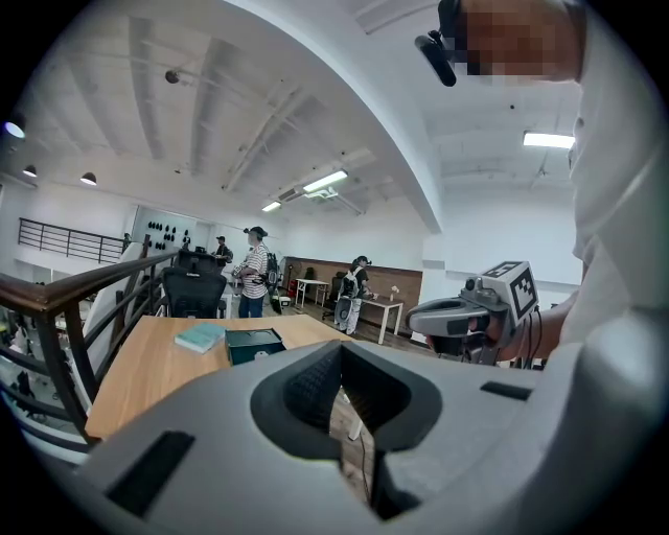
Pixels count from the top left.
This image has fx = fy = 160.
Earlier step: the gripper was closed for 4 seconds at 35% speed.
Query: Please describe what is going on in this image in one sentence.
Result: A fisheye view from a gripper shows a wooden table with a teal item and a dark green box on it, in a large white room where several people are standing in the background.
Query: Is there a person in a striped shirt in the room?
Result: Yes, there is.
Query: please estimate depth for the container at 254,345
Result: About 0.59 meters.
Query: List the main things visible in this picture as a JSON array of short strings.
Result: ["wooden table", "teal box-like object", "dark green box", "black office chair", "railing", "people", "white tables", "ceiling lights", "hand-held gripper"]
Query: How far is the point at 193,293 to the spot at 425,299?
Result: About 3.34 meters.
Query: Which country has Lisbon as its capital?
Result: Portugal
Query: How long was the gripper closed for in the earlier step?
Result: The gripper was closed for 4 seconds.
